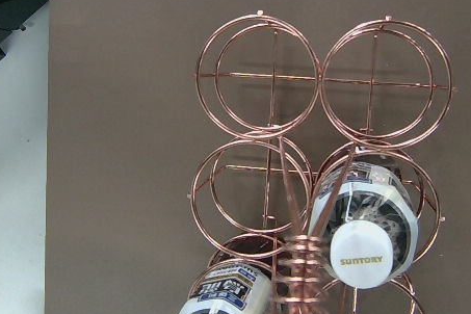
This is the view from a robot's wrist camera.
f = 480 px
(1) From this photo, how wide is the bottle located at <370, 235> in millimetres? Digits only.
Solution: 55
